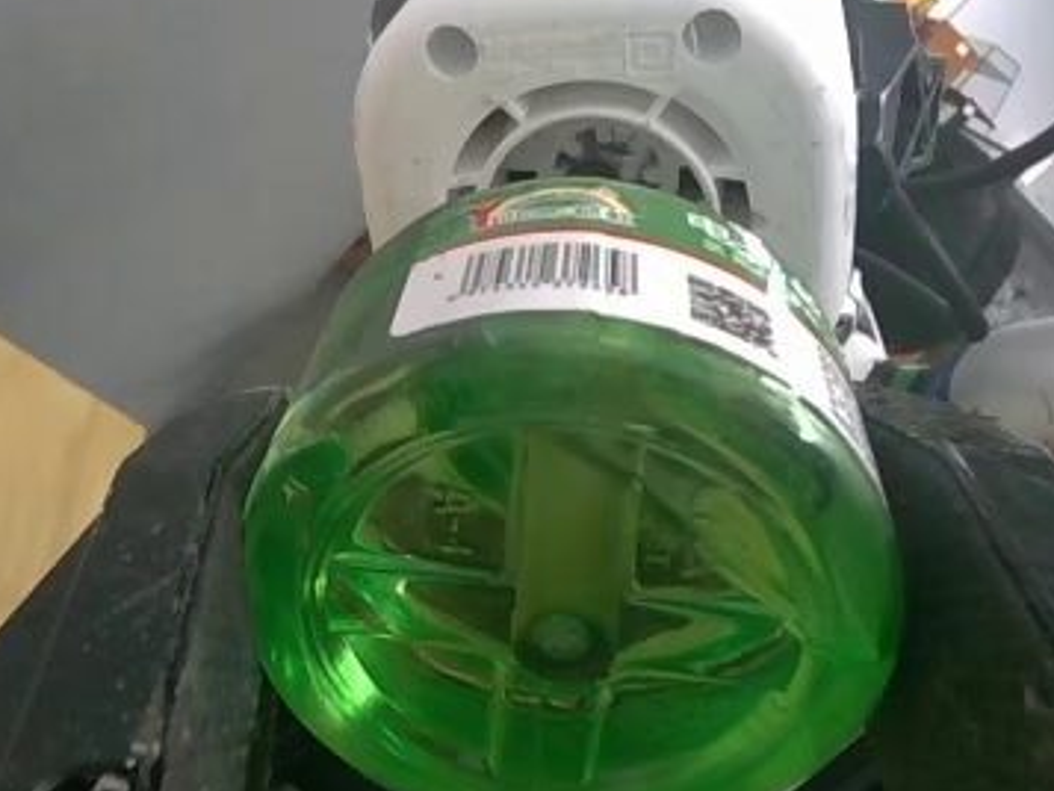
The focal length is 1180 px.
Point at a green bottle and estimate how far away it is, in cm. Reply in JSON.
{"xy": [571, 550], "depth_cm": 7.8}
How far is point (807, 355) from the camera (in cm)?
7.9
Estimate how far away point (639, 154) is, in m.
0.122
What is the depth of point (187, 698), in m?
0.063
